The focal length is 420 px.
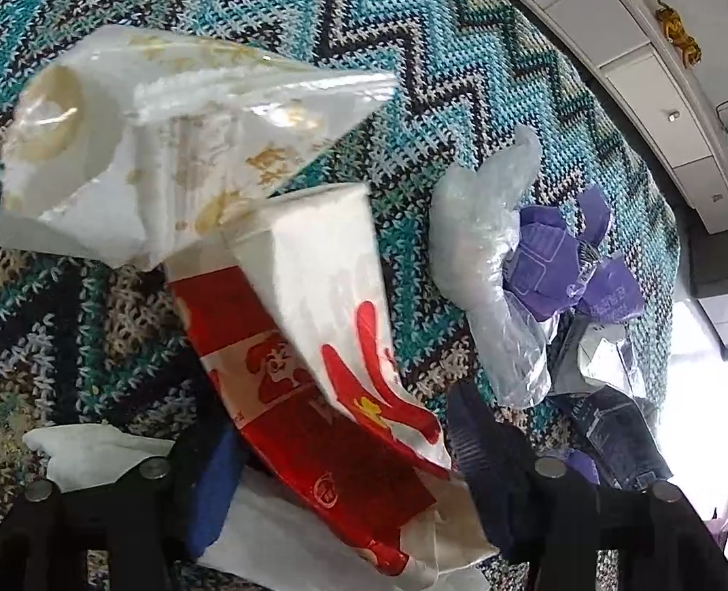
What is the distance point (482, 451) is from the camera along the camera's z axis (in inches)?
3.37

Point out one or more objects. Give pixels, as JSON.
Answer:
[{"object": "red bag", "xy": [321, 385]}]

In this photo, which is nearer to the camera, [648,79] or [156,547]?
[156,547]

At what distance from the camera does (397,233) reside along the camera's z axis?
15.0 centimetres

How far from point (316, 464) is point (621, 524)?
0.070m

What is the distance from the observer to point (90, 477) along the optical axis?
0.078 metres

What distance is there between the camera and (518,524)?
67 millimetres

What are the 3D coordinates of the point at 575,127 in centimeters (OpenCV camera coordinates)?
(13.8, -10.8, 23.2)

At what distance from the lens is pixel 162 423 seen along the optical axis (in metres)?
0.103

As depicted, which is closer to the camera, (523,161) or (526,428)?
(523,161)

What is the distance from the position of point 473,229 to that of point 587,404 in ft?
0.396

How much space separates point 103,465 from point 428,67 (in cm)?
19.5

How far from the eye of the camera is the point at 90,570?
8.3 cm

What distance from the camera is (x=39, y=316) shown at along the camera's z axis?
88 millimetres

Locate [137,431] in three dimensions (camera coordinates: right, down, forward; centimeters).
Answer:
(-6.2, 3.8, 9.9)

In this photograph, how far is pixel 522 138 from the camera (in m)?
0.146

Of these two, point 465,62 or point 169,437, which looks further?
point 465,62
